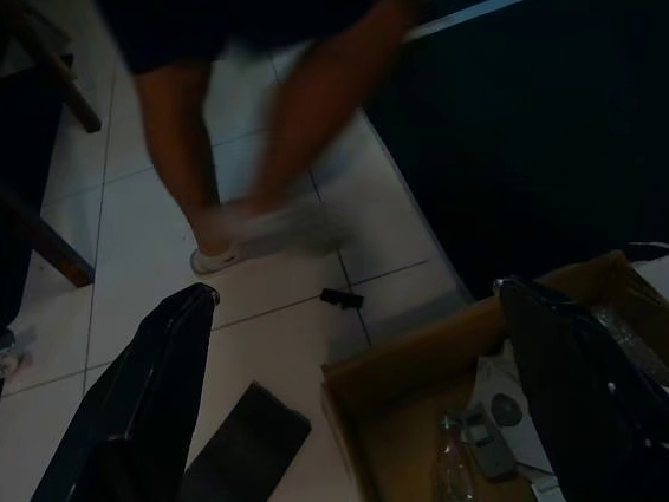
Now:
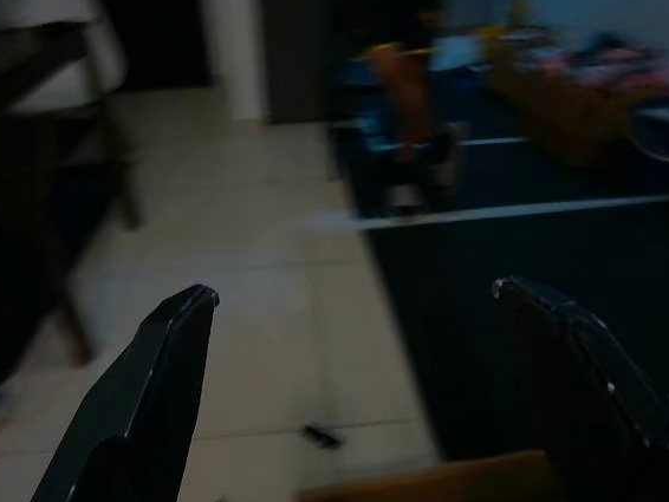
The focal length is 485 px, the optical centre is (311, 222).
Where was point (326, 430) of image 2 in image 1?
[345, 289]
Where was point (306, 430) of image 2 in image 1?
[325, 293]
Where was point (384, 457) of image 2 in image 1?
[409, 302]
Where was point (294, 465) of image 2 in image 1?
[320, 331]
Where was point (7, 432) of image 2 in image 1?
[32, 365]
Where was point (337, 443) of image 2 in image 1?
[358, 299]
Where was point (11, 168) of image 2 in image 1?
out of view
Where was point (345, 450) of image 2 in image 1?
[368, 304]
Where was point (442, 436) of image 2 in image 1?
[465, 268]
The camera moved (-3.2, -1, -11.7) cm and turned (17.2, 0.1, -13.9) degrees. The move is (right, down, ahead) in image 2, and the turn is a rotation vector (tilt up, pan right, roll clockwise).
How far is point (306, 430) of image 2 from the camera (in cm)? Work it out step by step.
Match in image 1: (325, 293)
Lens distortion: small
Corrected for the turn = (325, 293) rotated by (-17.2, -0.1, 13.9) degrees = (287, 453)
Disparity in y = 453 − 430 = 23 px
Pixels from centre = 453 − 222 = 231 px
Depth = (focal length × move down − pixels from centre × move ahead) / disparity = (485 × (-1) − 231 × (-11.7)) / 23 = (-485 − (-2702.7)) / 23 = 2217.7 / 23 = 96.4 cm
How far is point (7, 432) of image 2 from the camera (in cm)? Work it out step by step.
Match in image 1: (32, 365)
Lens distortion: small
Corrected for the turn = (32, 365) rotated by (-17.2, -0.1, 13.9) degrees = (-52, 456)
Disparity in x = -52 − 7 = -59 px
Pixels from centre = -52 − 311 = -363 px
Depth = (focal length × move right − pixels from centre × move ahead) / disparity = (485 × (-3.2) − (-363) × (-11.7)) / (-59) = (-1552 − 4247.1) / (-59) = -5799.1 / (-59) = 98.3 cm
